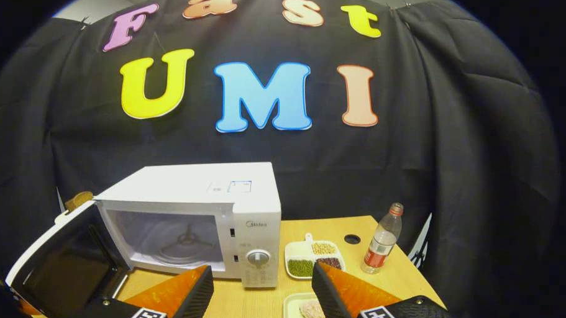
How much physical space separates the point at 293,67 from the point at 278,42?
5.41 inches

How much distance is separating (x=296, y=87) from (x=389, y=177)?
568mm

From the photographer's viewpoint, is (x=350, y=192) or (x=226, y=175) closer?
(x=226, y=175)

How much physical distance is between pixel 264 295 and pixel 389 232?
326 mm

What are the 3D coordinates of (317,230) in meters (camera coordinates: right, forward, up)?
(0.123, 0.622, -0.267)

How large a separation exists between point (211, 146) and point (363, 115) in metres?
0.594

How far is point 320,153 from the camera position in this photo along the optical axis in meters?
0.728

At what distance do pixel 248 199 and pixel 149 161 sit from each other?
532 mm

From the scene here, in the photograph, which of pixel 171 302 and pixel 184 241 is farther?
pixel 184 241

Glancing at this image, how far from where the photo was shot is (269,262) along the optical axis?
1.068ft

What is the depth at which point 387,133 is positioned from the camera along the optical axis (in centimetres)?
75.2

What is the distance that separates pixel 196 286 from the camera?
0.089 m

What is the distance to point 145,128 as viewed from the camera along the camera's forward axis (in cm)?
59.9

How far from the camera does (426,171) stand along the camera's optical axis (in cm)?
70.2

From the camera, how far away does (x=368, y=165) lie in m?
0.760

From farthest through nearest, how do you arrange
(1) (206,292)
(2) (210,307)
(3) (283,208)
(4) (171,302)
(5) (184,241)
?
(3) (283,208)
(5) (184,241)
(2) (210,307)
(1) (206,292)
(4) (171,302)

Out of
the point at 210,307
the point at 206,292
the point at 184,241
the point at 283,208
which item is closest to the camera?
the point at 206,292

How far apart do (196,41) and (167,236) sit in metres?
0.784

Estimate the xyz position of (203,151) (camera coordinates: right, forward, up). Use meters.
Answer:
(-0.279, 0.663, 0.034)

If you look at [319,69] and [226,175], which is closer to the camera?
[226,175]

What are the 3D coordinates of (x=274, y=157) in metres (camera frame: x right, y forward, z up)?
(-0.028, 0.707, 0.006)

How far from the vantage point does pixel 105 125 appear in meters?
0.544

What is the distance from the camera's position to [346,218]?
0.702 meters
